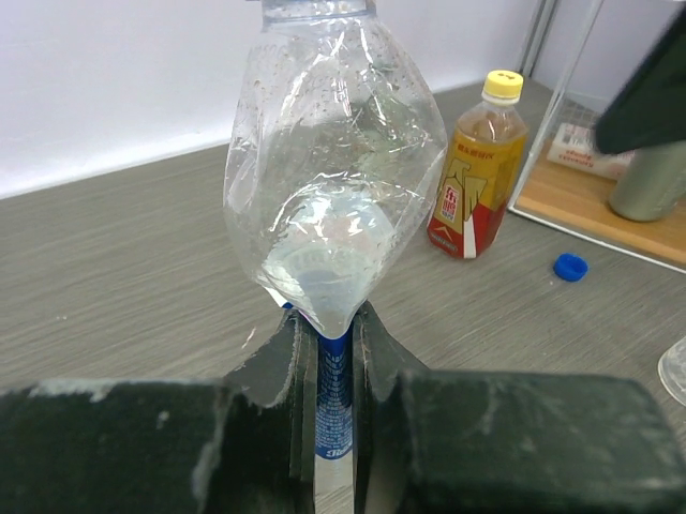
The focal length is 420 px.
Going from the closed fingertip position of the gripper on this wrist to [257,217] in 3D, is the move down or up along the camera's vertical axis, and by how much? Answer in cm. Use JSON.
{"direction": "up", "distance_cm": 2.8}

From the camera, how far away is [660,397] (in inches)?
13.66

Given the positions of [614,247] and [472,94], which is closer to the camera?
[614,247]

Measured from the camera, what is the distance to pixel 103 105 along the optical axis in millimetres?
528

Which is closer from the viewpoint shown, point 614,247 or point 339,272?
point 339,272

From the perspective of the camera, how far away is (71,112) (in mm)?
516

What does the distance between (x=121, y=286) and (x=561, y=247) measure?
469 millimetres

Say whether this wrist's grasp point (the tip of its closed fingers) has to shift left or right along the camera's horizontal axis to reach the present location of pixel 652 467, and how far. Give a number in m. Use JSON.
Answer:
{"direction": "right", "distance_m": 0.026}

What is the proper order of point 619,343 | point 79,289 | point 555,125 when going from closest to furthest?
point 619,343, point 79,289, point 555,125

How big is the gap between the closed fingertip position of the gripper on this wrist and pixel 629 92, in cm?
13.9

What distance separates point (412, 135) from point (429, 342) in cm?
29.8

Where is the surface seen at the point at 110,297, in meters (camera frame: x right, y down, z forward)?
(-0.225, 0.036, 0.403)

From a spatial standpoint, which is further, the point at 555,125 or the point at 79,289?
the point at 555,125

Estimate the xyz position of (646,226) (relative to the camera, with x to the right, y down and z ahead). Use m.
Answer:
(0.349, -0.038, 0.479)

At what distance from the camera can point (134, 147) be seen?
578mm

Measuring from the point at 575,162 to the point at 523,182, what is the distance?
3.31 inches

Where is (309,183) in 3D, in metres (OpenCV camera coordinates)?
(-0.008, -0.018, 0.102)

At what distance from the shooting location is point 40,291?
0.41m

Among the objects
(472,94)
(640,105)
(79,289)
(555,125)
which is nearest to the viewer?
(640,105)

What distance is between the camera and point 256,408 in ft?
0.14

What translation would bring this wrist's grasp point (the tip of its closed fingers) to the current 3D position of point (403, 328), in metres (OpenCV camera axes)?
(0.058, 0.045, 0.239)

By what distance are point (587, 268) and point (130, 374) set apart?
1.506 feet

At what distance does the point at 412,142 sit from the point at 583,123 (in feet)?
1.94

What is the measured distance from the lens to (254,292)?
41.3 cm

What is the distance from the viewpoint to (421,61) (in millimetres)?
721

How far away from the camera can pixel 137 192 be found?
0.52 metres
